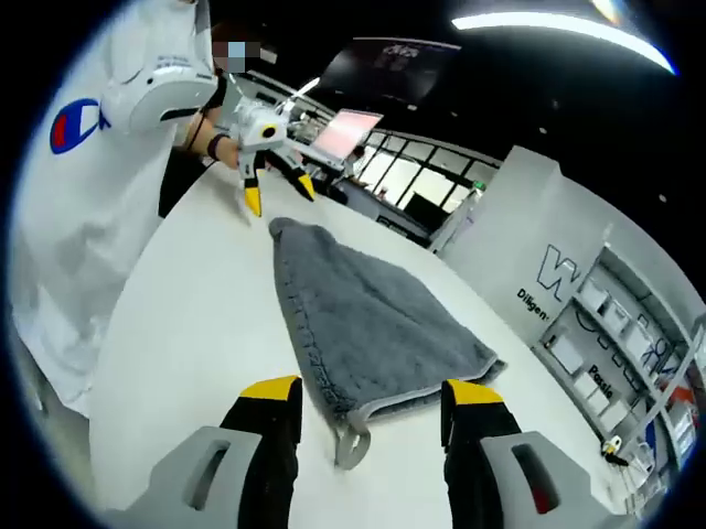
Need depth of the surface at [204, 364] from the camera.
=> About 0.4ft from the camera.
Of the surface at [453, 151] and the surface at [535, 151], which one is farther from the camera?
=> The surface at [453, 151] is more distant.
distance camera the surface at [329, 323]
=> Close to 0.7ft.
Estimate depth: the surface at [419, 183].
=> About 14.3ft from the camera.
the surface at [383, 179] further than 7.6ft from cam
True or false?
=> true
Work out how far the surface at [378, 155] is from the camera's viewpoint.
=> It's roughly 18.1ft from the lens.
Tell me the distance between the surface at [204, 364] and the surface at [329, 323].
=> Roughly 0.4ft.
